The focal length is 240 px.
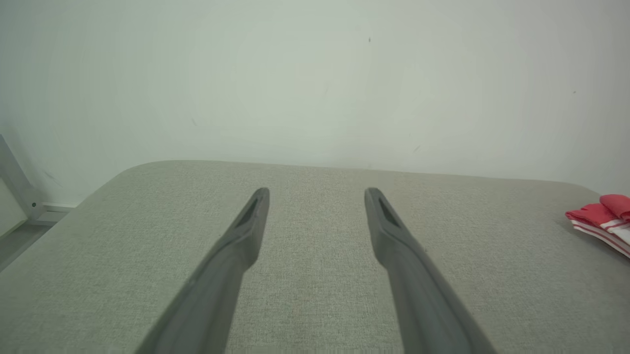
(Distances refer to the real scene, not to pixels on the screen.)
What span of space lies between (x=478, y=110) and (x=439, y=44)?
0.21 meters

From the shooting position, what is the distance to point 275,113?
0.59 metres

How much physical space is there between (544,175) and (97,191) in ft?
3.61

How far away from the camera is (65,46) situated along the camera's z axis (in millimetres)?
506

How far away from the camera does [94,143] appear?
61.3 centimetres

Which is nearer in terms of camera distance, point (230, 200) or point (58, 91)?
point (230, 200)

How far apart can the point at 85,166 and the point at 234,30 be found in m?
0.56

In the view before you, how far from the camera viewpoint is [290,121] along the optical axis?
0.60 meters

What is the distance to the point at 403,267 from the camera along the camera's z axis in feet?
0.23

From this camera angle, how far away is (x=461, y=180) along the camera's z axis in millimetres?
489

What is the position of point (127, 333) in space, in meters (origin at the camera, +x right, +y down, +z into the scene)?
(-0.159, 0.140, 0.198)

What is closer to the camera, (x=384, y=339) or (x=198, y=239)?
(x=384, y=339)

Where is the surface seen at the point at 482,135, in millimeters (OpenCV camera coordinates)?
(454, -92, 637)

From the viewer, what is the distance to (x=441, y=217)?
0.35 m

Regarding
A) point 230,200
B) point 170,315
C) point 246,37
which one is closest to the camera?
point 170,315

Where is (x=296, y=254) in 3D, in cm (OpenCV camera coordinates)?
(-1.9, 9.6, 27.5)

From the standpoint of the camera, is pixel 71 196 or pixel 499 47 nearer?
pixel 499 47

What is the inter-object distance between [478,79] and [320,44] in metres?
0.39

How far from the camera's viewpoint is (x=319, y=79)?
55.4cm

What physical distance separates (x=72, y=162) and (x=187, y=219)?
0.59 meters

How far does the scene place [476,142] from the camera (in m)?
0.65

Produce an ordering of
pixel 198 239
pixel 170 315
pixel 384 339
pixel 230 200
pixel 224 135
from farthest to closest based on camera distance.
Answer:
1. pixel 224 135
2. pixel 230 200
3. pixel 198 239
4. pixel 384 339
5. pixel 170 315

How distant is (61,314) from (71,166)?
635 mm
